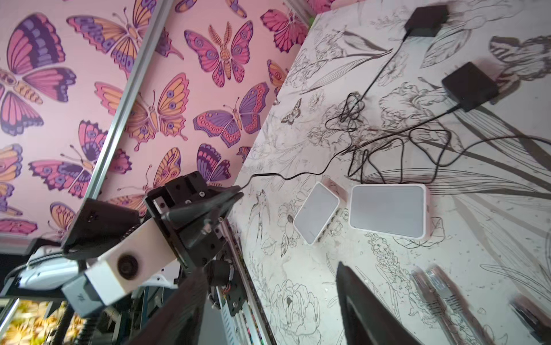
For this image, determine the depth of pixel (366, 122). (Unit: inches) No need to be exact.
15 in
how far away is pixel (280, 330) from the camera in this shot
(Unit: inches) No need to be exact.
15 in
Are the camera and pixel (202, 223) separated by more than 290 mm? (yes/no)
No
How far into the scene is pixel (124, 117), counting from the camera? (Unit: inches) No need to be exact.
22 in
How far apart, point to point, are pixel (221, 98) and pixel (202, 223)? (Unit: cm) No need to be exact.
56 cm
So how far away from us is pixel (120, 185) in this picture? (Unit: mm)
643 mm
